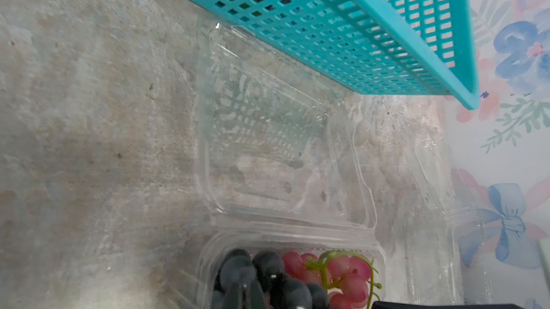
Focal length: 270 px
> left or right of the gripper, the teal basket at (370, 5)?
right
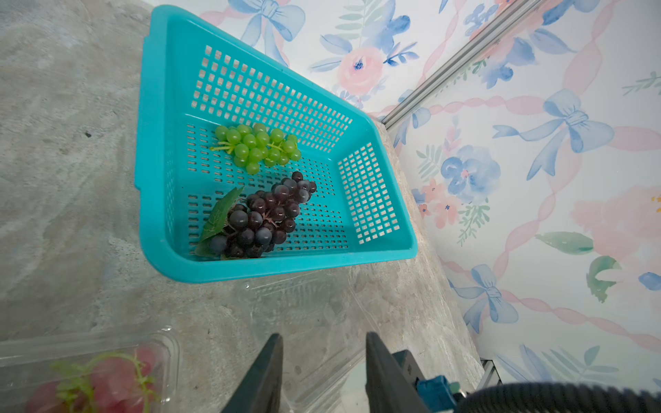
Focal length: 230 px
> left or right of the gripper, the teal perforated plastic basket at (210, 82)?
left
